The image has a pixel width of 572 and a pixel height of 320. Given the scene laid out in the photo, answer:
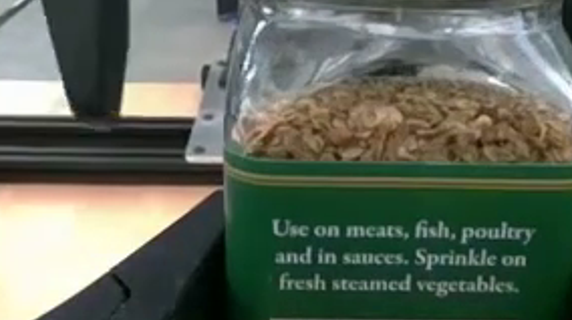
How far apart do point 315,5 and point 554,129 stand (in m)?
0.03

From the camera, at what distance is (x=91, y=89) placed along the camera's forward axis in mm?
87

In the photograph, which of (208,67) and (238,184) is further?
(208,67)

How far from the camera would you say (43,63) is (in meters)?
2.73

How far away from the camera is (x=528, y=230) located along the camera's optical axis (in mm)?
72

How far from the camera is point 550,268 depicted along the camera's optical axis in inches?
2.89

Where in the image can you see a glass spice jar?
(409, 190)

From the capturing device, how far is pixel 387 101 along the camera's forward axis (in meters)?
0.07

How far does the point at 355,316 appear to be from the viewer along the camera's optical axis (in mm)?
76

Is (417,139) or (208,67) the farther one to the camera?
(208,67)

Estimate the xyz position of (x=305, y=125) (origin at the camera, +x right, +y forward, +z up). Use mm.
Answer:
(2, 71, 4)

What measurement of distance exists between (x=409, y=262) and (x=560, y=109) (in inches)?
0.93

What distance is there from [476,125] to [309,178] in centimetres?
1.9

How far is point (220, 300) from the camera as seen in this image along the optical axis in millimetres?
83

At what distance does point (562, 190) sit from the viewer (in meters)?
0.07

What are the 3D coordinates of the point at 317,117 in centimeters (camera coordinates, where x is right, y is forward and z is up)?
(0.3, 7.0, 0.5)

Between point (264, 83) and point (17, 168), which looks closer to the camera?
point (264, 83)

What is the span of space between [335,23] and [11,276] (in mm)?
391
